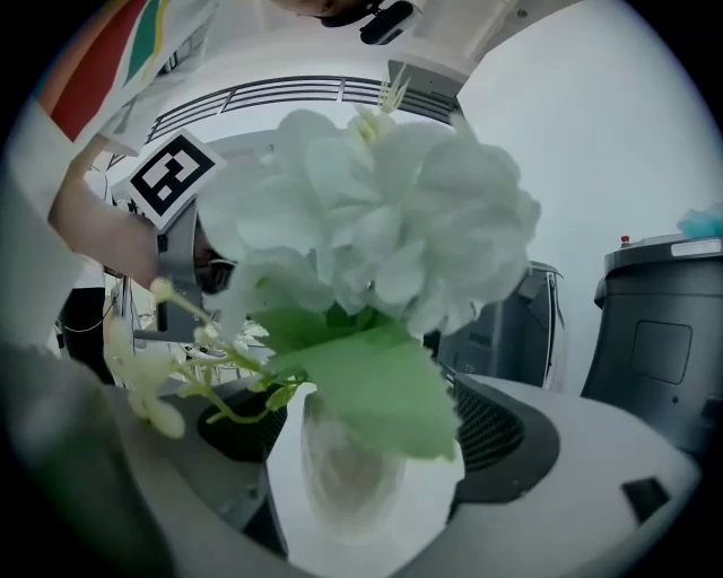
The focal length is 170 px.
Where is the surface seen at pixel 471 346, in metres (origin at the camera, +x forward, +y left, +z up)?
(0.719, -0.520, -0.269)

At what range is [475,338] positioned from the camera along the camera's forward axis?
703 millimetres

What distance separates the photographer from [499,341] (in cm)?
59.6

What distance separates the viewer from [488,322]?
0.643 m

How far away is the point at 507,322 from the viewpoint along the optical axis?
0.586m

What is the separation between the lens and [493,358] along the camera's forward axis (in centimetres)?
60.4

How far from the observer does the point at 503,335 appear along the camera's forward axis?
0.591 m

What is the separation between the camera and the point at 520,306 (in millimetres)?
564

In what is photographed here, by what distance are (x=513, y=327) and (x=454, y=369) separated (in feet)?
1.270

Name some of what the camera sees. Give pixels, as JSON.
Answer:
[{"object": "flowers", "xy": [373, 227]}, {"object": "clear glass vase", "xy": [340, 464]}]

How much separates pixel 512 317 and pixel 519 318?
0.115 feet

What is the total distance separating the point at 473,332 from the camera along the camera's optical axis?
717mm

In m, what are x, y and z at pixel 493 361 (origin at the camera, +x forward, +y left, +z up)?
(0.602, -0.561, -0.311)

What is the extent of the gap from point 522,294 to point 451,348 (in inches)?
18.82
